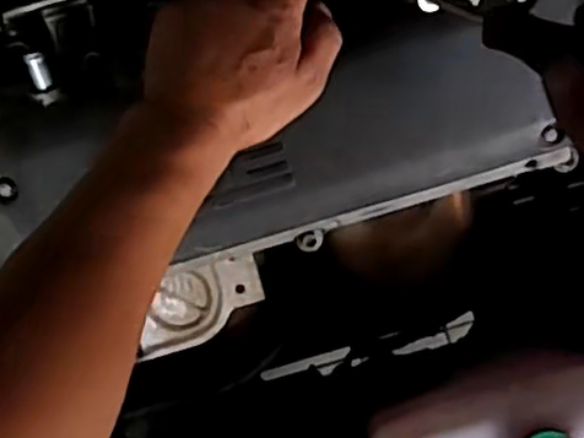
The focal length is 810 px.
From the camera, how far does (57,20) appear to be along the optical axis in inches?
21.23

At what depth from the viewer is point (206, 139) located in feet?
1.383

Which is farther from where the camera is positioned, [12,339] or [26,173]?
[26,173]

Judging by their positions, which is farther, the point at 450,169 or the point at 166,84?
the point at 450,169

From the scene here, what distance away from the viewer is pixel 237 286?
0.631 m

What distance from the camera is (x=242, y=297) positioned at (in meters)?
0.634

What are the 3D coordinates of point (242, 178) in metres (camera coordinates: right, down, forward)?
(-0.031, -0.026, 0.504)

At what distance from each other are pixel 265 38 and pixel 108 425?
0.723ft

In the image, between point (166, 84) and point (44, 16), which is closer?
point (166, 84)

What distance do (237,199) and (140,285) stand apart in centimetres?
14.9

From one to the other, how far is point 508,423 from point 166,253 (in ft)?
0.901

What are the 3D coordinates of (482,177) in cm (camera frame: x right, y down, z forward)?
(12.5, -2.8, 53.6)

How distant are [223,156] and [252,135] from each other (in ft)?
0.076

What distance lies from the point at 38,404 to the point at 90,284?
0.186 ft

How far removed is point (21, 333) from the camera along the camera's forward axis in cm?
31.4

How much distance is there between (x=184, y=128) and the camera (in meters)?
0.416

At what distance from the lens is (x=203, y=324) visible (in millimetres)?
635

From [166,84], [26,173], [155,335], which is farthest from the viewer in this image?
[155,335]

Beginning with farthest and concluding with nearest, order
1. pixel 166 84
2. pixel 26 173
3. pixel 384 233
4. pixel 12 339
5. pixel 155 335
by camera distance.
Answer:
pixel 384 233, pixel 155 335, pixel 26 173, pixel 166 84, pixel 12 339

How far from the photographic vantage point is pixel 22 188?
50.2 centimetres

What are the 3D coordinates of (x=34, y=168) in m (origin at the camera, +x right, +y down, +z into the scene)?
(-0.161, -0.032, 0.502)

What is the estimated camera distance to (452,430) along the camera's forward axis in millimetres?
544

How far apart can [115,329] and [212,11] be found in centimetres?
19.8
